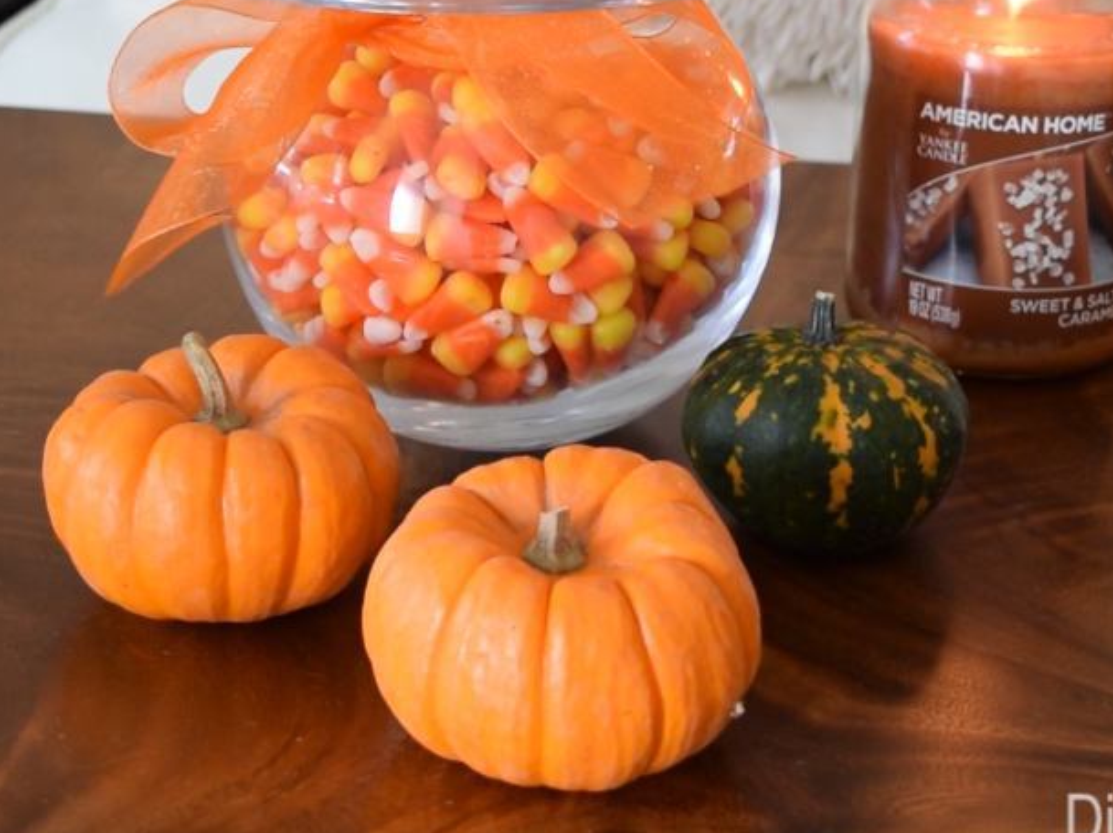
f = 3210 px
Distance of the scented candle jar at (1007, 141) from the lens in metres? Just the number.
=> 1.055
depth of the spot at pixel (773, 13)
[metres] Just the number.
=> 1.524
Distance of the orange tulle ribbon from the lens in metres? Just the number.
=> 0.955
